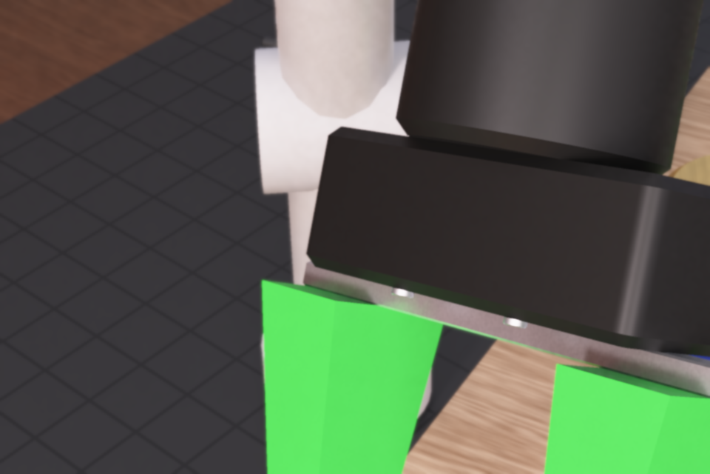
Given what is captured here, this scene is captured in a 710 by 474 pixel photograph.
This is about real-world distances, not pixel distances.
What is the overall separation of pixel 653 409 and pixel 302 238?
35.5 cm

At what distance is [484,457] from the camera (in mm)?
663

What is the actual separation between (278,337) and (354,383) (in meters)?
0.022

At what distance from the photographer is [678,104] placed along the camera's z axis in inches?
12.62

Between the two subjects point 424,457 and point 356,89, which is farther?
point 424,457

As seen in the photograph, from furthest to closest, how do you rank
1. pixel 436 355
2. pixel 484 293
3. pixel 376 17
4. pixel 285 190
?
pixel 436 355 > pixel 285 190 > pixel 376 17 > pixel 484 293

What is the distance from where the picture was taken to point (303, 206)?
615 millimetres

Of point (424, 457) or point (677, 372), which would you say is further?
point (424, 457)

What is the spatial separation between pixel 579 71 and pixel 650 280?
0.146 feet

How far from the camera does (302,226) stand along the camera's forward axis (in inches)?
24.49

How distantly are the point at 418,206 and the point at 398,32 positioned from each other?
0.631m

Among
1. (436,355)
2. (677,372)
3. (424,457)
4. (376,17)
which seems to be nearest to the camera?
(677,372)

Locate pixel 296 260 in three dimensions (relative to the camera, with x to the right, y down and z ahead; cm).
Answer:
(-2.4, 1.0, 64.0)

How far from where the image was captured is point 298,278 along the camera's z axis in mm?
645

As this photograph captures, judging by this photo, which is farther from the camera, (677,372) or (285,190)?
(285,190)

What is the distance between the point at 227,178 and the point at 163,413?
0.181 metres

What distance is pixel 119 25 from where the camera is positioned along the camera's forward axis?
2569 mm

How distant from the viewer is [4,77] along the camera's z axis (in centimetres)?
244.8

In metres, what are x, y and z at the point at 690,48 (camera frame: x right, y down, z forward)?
(0.069, -0.039, 0.321)

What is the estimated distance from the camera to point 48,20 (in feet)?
8.495

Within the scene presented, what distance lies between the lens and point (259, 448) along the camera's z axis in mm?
671

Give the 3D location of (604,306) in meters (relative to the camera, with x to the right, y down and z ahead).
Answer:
(0.047, 0.013, 0.291)
